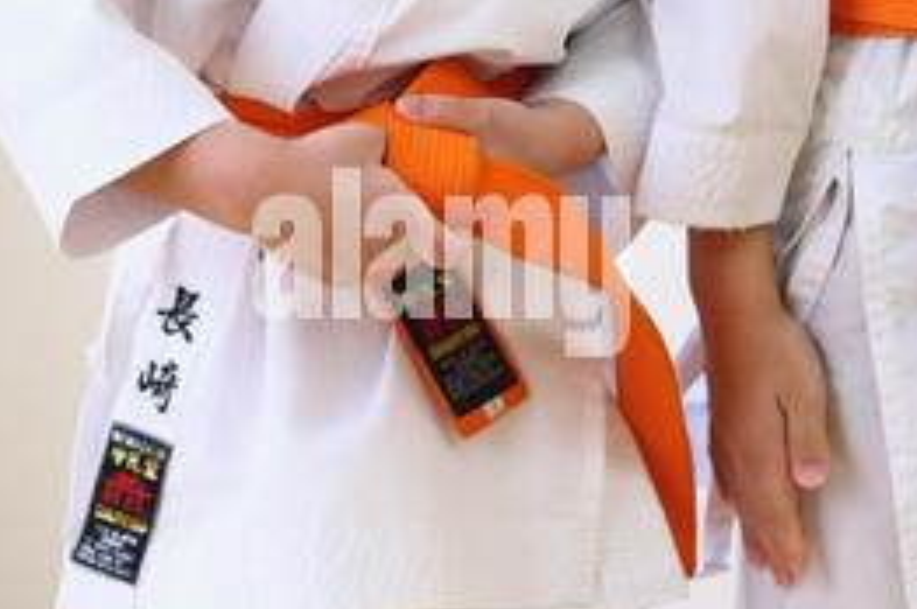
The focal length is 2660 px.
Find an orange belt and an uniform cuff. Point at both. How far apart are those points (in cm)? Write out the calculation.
Orange belt: pixel (596, 264), depth ≈ 135.3 cm
Uniform cuff: pixel (715, 176), depth ≈ 142.1 cm
Gap across the image ≈ 8.3 cm
Depth gap = 142.1 − 135.3 = 6.8 cm
Total distance = √(gap across the image² + depth gap²) = √(8.3² + 6.8²) = 10.7 cm
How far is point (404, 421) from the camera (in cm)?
135.2
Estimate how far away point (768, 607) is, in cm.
151.3
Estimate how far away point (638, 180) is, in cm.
143.6
